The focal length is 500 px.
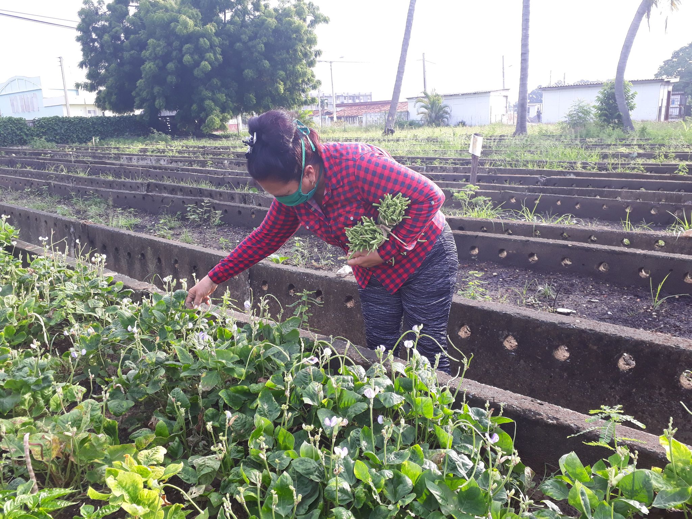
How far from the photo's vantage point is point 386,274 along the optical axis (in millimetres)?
2420

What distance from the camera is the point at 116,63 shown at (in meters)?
29.7

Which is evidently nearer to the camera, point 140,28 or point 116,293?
point 116,293

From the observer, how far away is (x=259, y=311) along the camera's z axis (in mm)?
4047

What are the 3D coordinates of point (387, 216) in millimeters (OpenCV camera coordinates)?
(174, -181, 2082)

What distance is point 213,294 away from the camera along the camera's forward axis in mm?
4391

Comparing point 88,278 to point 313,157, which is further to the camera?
point 88,278

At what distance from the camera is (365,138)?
20109mm

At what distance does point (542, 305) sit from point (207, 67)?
27.5 metres

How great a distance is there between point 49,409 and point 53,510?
1.10 feet

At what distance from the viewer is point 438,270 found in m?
2.45

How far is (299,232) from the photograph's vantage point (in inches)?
241

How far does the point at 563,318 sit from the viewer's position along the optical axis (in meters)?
2.74

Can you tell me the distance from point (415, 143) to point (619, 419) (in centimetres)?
1660

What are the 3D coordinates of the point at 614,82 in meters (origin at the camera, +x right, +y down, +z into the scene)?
(11.35, -7.50, 21.17)

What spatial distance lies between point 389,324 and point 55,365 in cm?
154

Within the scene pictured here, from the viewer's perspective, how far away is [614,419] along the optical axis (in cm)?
138

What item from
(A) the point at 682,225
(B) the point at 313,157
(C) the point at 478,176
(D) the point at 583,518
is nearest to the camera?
(D) the point at 583,518

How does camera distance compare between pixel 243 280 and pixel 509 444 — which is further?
pixel 243 280

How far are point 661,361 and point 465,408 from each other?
1.58 m

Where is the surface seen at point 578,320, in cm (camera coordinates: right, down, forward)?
(125, 33, 270)

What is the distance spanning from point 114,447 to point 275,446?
17.1 inches

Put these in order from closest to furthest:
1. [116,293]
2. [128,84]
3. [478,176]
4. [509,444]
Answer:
[509,444], [116,293], [478,176], [128,84]
